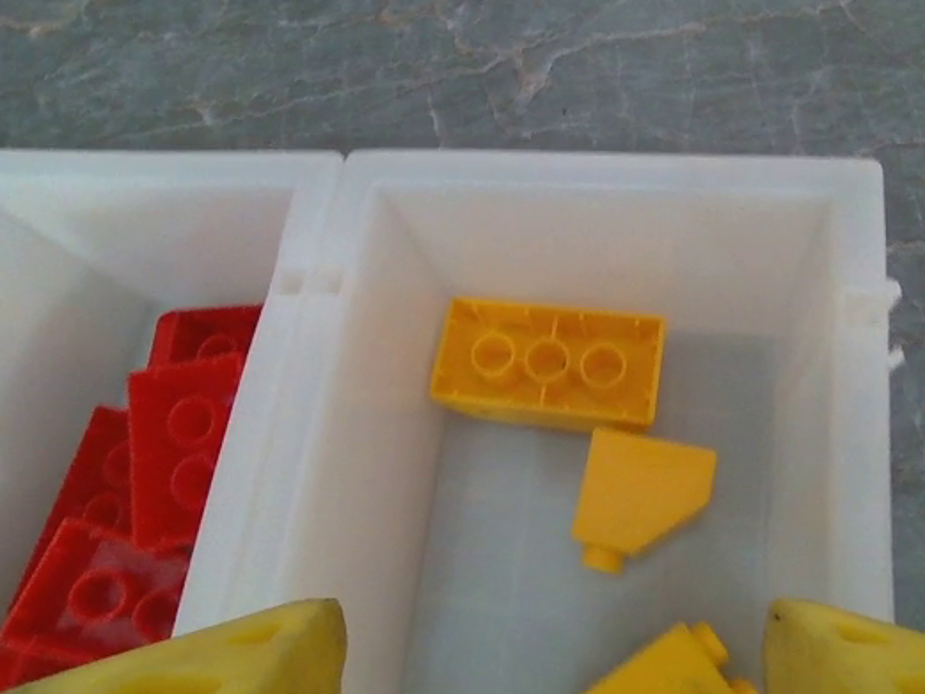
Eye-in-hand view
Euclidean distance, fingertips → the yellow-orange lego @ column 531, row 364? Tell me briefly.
It measures 4.3 inches.
